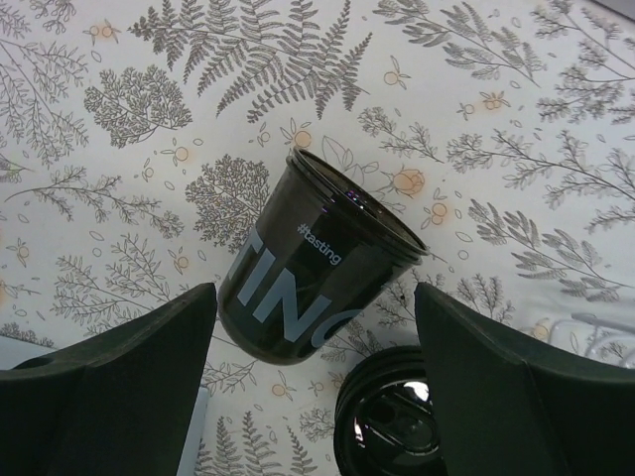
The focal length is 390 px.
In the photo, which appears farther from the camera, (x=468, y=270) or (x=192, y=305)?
(x=468, y=270)

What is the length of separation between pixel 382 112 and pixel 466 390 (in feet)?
0.62

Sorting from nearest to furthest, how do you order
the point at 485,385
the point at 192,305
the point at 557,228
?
1. the point at 485,385
2. the point at 192,305
3. the point at 557,228

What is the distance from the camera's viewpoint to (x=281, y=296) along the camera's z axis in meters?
0.18

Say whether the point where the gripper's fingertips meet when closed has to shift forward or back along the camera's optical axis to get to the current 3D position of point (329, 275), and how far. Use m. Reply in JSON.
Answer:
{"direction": "forward", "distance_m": 0.028}

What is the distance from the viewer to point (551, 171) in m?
0.24

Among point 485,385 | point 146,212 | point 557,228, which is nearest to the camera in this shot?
point 485,385

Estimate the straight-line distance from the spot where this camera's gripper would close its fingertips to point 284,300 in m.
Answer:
0.04

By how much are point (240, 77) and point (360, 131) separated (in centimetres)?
8.5

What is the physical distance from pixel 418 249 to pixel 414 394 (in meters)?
0.09

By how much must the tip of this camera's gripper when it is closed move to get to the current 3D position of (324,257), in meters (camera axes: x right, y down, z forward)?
(0.005, -0.012, 0.025)

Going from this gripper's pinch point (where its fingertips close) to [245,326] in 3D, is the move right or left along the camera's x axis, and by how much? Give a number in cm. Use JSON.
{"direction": "left", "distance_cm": 3.5}

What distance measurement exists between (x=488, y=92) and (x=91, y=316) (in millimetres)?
303

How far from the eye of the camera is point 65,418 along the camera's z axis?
0.202 feet

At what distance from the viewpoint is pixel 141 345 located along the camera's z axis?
0.09m

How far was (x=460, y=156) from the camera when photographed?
242 millimetres

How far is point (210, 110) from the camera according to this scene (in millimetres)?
254

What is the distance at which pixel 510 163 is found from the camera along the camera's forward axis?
24.0 cm

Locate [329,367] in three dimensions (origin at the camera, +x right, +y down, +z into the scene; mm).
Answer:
(8, 83, 259)

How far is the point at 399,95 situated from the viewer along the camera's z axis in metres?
0.24

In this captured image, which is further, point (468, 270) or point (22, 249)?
point (22, 249)

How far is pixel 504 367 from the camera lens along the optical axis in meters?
0.08

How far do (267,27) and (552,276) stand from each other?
23.9 cm

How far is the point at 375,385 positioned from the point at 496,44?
0.21 metres

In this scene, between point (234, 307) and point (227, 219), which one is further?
point (227, 219)

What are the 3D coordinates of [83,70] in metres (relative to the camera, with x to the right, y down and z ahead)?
(-0.158, -0.116, 0.260)

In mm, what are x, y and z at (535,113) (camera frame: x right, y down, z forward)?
(133, -79, 237)
